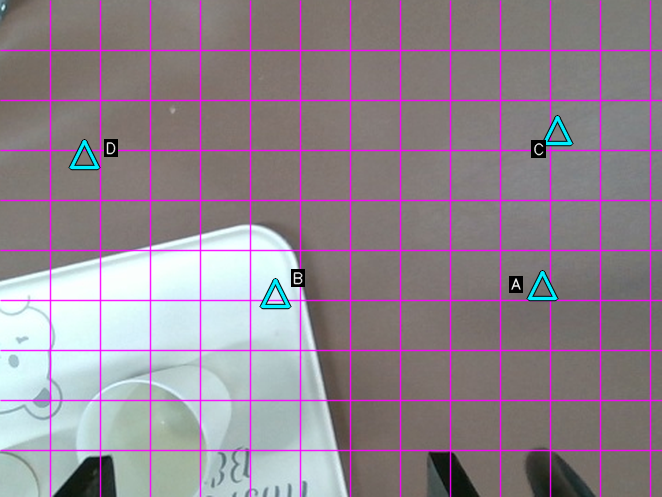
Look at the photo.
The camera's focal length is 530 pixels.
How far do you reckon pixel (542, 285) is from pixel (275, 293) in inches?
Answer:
about 6.8 inches
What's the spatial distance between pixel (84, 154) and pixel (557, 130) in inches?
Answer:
about 12.5 inches
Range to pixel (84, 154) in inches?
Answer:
about 14.4 inches
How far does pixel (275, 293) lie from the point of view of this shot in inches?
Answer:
about 13.9 inches
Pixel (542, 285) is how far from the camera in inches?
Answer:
about 13.5 inches
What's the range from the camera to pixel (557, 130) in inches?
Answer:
about 13.5 inches
